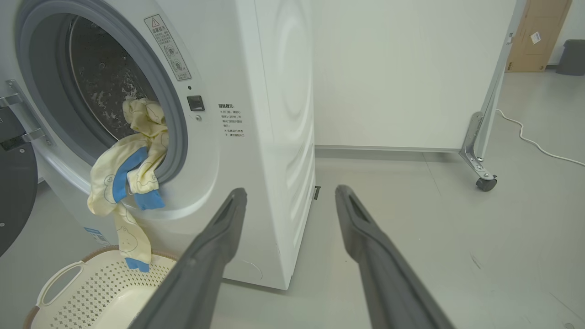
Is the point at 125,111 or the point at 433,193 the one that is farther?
the point at 433,193

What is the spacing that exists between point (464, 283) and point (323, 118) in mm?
607

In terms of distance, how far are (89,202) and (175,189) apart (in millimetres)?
162

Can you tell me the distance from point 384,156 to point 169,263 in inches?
31.86

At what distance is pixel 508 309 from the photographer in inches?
17.83

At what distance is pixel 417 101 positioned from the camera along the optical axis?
0.757 m

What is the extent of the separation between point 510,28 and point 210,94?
0.871 metres

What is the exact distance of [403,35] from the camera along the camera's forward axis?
0.663 meters

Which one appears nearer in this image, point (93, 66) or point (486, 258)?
point (93, 66)

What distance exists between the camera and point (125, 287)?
55.0 centimetres

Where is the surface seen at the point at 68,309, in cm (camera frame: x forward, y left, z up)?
(44.3, 46.4, -30.1)

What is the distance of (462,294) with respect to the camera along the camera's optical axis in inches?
19.13

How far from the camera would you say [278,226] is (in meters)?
0.402

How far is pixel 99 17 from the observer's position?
10.48 inches

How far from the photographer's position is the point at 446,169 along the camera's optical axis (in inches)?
32.47

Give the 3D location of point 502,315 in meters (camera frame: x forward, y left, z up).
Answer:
(0.445, -0.435, -0.313)

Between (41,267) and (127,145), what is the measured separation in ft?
1.884

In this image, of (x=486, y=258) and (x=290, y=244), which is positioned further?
(x=486, y=258)

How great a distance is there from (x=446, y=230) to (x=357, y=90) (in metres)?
0.498

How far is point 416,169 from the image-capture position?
2.739 ft

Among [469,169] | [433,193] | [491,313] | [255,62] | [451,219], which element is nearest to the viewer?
[255,62]

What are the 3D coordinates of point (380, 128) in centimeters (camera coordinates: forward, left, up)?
(81.8, -32.2, 13.1)

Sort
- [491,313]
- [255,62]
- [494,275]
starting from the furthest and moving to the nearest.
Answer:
1. [494,275]
2. [491,313]
3. [255,62]
